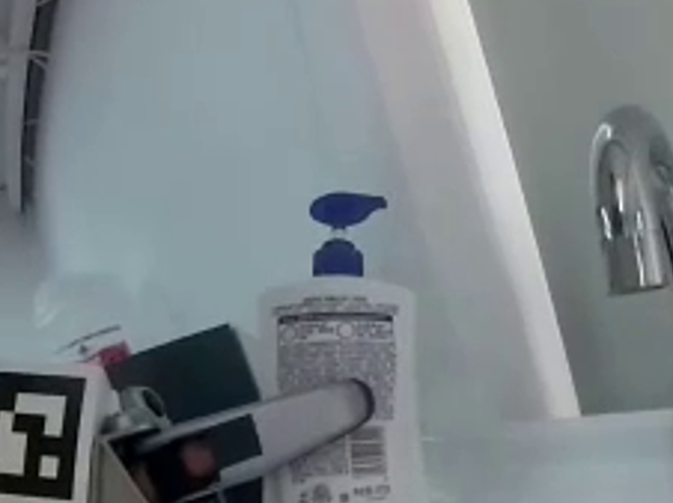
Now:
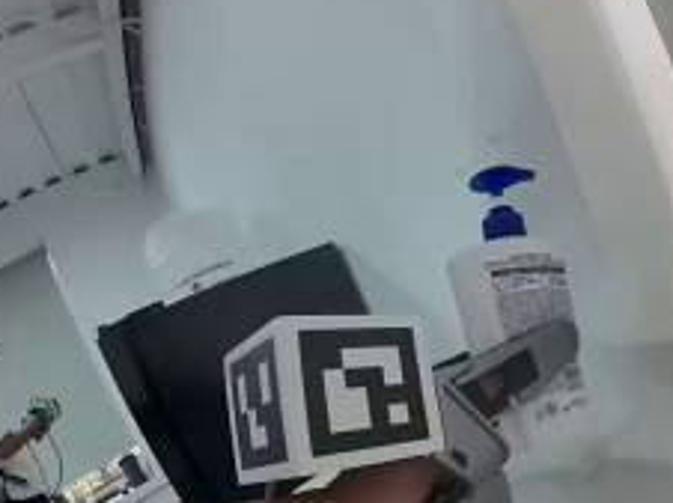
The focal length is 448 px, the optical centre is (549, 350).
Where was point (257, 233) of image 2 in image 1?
[142, 298]
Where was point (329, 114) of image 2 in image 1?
[232, 209]
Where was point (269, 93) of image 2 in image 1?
[174, 172]
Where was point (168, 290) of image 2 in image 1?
[55, 350]
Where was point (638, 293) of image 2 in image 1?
[488, 392]
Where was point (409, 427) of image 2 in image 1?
moved
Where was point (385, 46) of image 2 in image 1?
[292, 167]
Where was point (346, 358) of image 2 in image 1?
moved
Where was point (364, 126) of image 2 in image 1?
[266, 228]
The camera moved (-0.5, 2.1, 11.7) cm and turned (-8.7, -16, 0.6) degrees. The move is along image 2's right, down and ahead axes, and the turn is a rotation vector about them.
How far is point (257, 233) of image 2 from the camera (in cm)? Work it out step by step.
In image 1: (142, 298)
Lens distortion: too large to triangulate
Estimated depth ≈ 100.2 cm
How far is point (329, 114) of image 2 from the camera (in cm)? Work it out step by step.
In image 1: (232, 209)
Lens distortion: too large to triangulate
Estimated depth ≈ 55.8 cm
